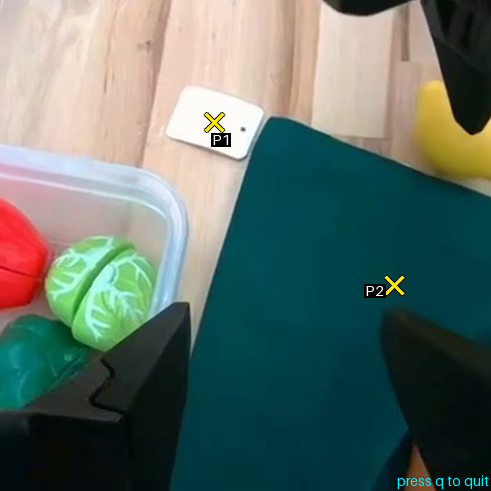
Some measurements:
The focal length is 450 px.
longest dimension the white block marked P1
5cm
